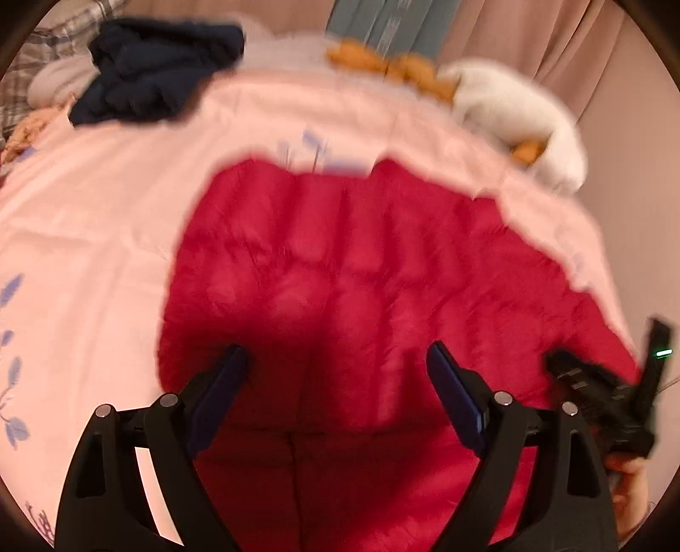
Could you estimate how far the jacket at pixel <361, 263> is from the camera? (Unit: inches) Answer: 6.8 inches.
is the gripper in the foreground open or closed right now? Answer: it's open
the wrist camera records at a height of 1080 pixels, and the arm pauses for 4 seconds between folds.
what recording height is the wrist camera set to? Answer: it's set to 1080 pixels.
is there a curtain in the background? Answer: yes, there is
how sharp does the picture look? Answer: it's fairly blurry, with the fabric and background looking soft.
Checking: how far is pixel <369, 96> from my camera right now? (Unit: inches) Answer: 12.4 inches.
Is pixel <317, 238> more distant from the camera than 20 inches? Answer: No.
